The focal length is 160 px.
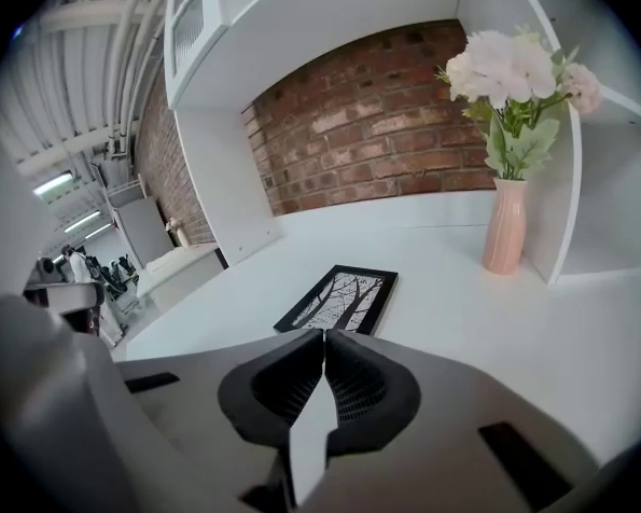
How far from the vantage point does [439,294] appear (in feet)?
0.58

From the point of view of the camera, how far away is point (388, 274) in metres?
0.24

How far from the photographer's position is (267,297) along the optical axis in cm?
28.5

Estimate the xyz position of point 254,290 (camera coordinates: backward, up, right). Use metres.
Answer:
(-0.320, -0.070, -0.135)

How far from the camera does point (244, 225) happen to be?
507 mm

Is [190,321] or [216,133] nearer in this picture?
[190,321]

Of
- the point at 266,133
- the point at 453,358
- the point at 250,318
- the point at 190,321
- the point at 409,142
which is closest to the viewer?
the point at 453,358

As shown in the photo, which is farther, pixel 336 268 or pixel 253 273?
pixel 253 273

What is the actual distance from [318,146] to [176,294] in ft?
3.42

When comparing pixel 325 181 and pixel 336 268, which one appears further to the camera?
pixel 325 181

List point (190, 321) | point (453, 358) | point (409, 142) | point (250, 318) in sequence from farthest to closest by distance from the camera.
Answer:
point (409, 142)
point (190, 321)
point (250, 318)
point (453, 358)

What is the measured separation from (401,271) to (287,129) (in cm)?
56.4

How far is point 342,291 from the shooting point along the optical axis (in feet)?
0.79

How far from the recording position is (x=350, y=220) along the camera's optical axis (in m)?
0.45

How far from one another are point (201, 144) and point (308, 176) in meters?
0.35

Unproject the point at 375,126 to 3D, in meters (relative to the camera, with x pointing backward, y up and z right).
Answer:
(-0.351, 0.346, 0.144)

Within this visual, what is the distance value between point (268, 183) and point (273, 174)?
0.05 metres

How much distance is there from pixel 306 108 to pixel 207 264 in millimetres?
967

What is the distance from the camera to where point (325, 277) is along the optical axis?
0.28 m

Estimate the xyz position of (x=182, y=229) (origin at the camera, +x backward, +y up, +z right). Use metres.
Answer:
(-1.488, 0.294, -1.522)

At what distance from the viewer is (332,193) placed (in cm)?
51.7

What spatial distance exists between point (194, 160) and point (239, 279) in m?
0.36

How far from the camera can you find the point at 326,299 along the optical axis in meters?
0.23
